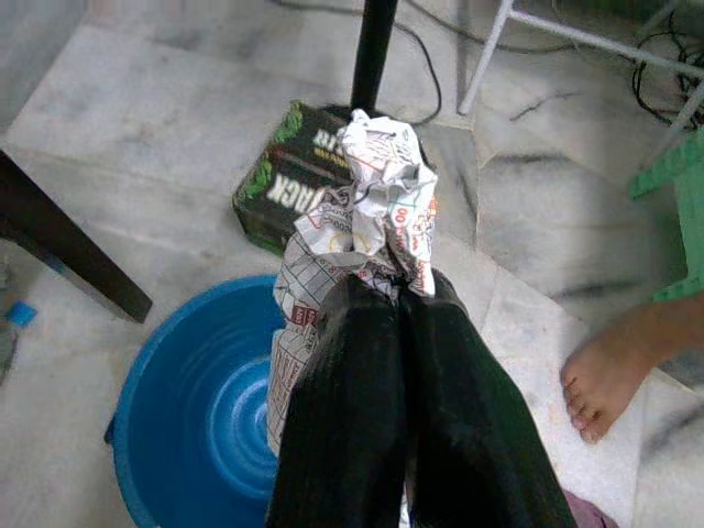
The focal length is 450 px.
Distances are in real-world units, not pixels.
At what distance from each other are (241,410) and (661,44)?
115.1 cm

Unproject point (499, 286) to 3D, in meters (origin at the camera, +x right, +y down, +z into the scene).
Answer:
(0.242, 0.047, 0.727)

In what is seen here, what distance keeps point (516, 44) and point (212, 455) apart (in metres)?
0.951

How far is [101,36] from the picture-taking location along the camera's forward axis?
0.797 m

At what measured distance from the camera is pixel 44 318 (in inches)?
24.11

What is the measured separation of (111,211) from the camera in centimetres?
68.1

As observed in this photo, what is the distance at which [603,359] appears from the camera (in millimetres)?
665

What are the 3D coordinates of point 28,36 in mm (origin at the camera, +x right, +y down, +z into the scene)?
(-566, -384, 762)

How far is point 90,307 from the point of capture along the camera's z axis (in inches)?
24.66

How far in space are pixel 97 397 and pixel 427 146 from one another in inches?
25.76

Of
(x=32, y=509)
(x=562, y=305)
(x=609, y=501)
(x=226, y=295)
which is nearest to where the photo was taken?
(x=226, y=295)

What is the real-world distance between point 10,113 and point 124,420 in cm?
62.6

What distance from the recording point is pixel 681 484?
652mm

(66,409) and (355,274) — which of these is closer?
(355,274)

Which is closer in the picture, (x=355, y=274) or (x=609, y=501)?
(x=355, y=274)

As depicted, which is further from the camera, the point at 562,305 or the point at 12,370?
the point at 562,305

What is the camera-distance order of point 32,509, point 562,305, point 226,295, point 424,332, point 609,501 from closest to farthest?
point 424,332
point 226,295
point 32,509
point 609,501
point 562,305

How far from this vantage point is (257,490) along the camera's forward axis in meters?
0.538

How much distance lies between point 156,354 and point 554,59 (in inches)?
37.37

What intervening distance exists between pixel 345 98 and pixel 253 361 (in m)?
0.502

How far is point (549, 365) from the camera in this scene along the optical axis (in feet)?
2.252

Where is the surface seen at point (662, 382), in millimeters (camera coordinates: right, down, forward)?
(498, 200, 707)

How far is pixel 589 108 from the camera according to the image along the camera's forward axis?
0.893 meters
